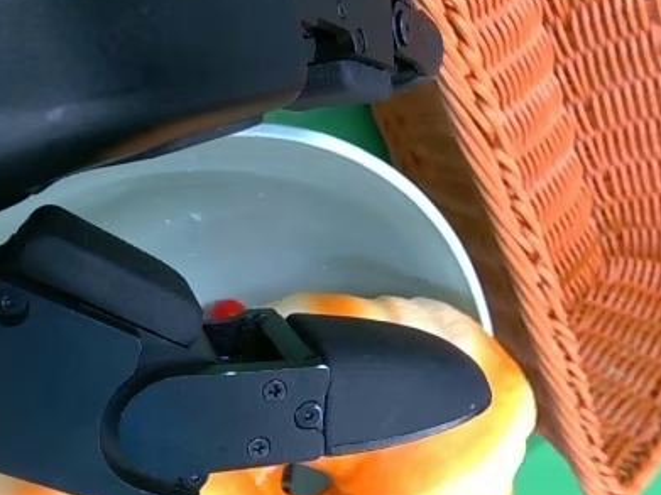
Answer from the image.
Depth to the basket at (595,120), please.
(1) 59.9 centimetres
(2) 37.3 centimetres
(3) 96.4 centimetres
2
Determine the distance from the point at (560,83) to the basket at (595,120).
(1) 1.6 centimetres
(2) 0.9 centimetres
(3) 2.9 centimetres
3
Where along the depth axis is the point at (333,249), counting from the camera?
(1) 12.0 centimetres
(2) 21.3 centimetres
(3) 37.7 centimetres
2
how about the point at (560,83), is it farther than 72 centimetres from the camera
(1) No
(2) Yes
1
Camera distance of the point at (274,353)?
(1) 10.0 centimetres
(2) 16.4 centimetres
1
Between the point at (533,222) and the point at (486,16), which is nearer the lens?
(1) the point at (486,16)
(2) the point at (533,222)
2
